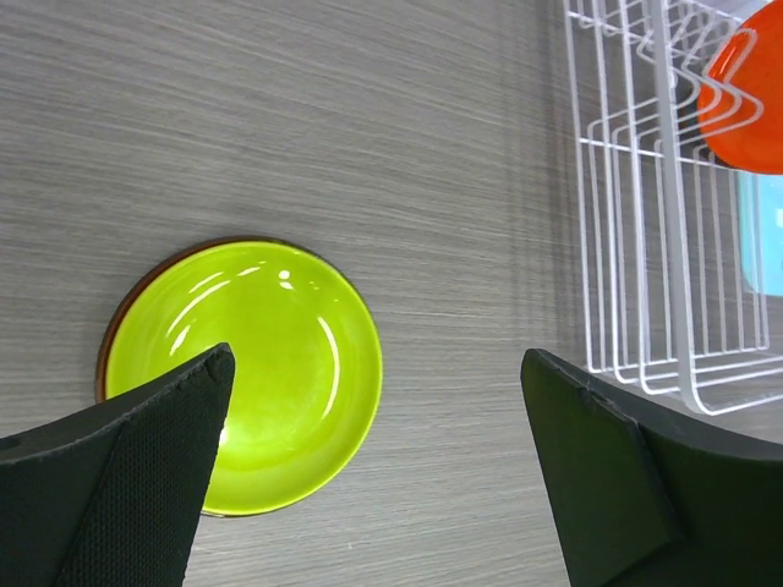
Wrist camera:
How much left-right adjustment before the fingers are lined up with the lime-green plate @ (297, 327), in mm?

54 to the left

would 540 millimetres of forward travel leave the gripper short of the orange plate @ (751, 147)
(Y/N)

N.

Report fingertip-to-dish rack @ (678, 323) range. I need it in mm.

237

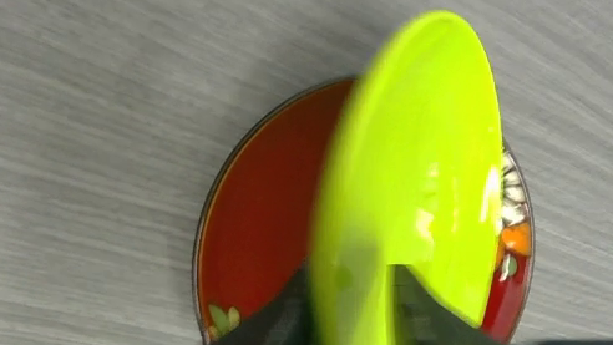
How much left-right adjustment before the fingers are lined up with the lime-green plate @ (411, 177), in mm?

20 to the right

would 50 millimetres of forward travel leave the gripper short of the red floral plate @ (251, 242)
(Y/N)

N.

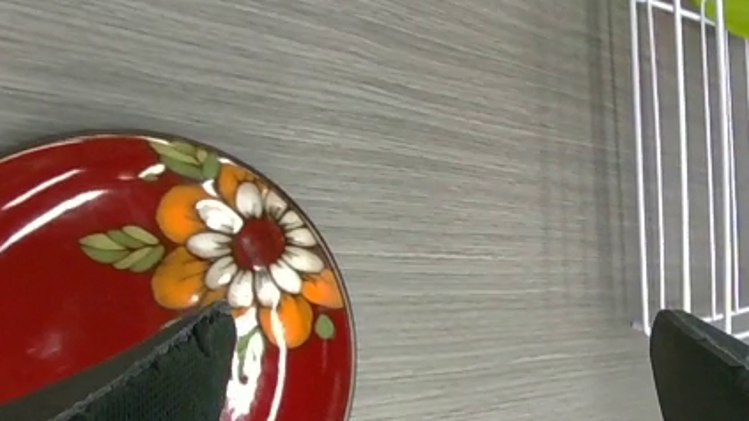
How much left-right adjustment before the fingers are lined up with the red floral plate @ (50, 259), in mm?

122 to the left

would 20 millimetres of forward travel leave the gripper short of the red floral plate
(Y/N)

Y.

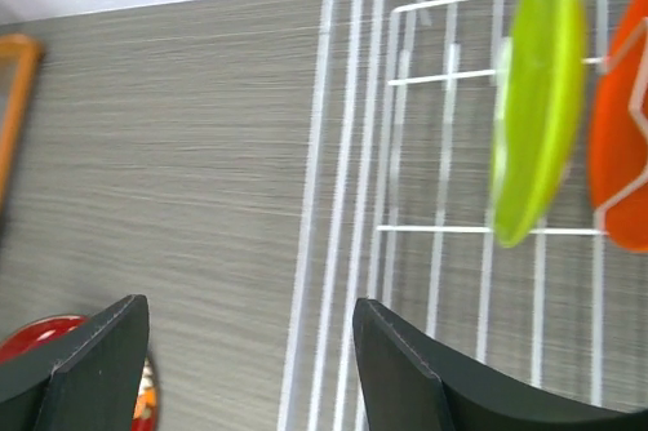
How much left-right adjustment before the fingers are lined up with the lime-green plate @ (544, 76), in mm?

130 to the right

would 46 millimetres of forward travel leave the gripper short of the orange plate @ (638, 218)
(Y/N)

Y.

